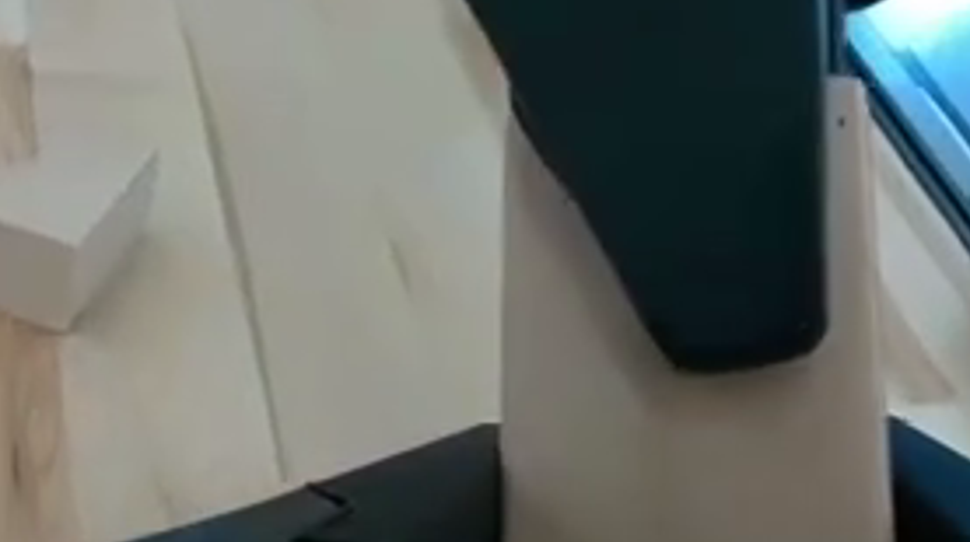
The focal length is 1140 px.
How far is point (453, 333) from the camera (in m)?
0.307
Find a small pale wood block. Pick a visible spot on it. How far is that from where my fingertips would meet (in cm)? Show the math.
Where the fingertips would meet: at (684, 480), depth ≈ 11.0 cm
Small pale wood block: at (12, 236), depth ≈ 24.0 cm
Ahead = object depth − fingertip depth = 24.0 − 11.0 = 13.0 cm
Right of the fingertips ≈ -13.1 cm
Down from the fingertips ≈ -2.9 cm
Distance = √(ahead² + right² + down²) = √(13.0² + (-13.1)² + (-2.9)²) = 18.7 cm
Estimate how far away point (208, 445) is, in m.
0.255
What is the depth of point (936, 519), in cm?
8.3
